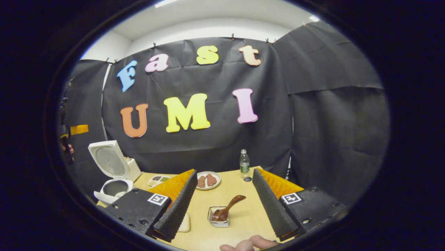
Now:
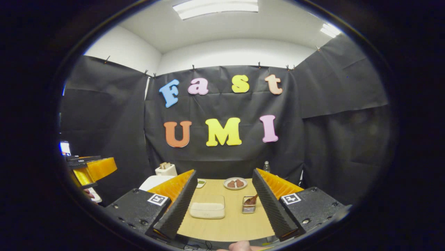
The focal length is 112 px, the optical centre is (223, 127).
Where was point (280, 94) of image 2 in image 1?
[258, 65]
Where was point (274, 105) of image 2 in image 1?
[251, 77]
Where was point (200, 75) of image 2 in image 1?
[160, 51]
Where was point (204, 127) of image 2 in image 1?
[163, 109]
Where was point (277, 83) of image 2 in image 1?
[254, 54]
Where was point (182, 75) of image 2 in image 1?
[142, 55]
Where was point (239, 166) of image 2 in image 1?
[209, 157]
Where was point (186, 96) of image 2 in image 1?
[143, 75]
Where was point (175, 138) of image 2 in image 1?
[132, 126]
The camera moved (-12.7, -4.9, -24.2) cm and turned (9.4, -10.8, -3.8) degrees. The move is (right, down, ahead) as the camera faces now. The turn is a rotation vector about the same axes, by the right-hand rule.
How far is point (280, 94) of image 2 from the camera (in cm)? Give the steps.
Same point in image 1: (258, 65)
Lens distortion: too large to triangulate
Estimated depth ≈ 111.4 cm
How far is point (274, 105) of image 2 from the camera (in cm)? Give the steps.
Same point in image 1: (251, 77)
Lens distortion: too large to triangulate
Estimated depth ≈ 109.7 cm
